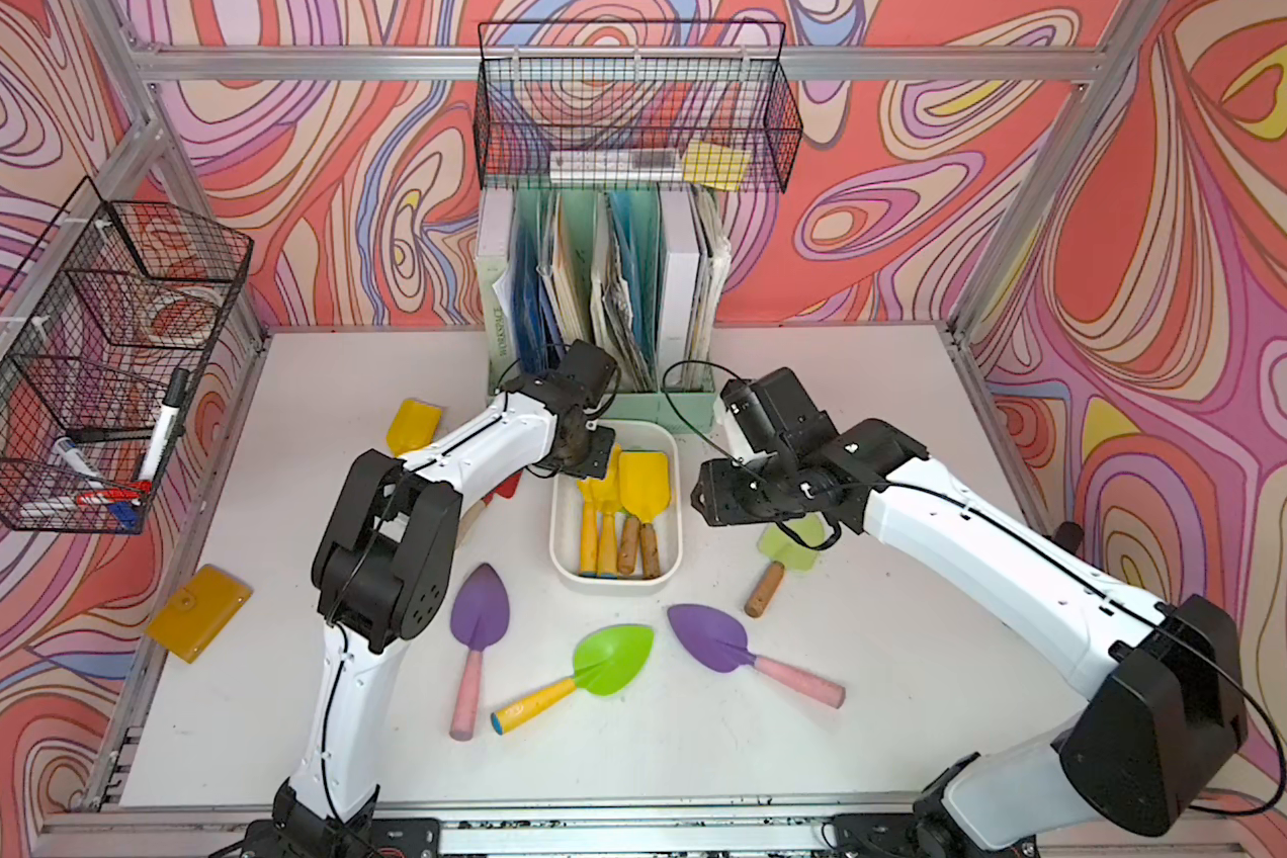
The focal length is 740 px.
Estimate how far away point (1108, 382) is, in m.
0.927
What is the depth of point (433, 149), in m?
1.030
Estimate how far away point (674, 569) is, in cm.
88.9
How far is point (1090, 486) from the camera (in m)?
0.969
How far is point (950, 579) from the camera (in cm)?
53.0
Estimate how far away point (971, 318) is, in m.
1.230
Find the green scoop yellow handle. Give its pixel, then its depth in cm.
(606, 662), 87.8 cm
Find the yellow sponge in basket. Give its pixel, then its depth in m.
(708, 163), 0.927 m
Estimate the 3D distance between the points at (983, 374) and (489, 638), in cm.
90.3
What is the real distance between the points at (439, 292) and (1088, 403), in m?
0.943
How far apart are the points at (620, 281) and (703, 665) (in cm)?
48.7
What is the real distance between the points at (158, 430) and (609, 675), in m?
0.552
